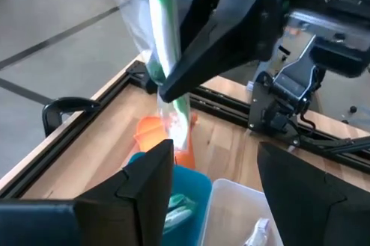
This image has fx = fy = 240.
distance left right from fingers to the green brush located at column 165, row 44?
Left by 2.5 cm
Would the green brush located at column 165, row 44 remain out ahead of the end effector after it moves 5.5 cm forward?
No
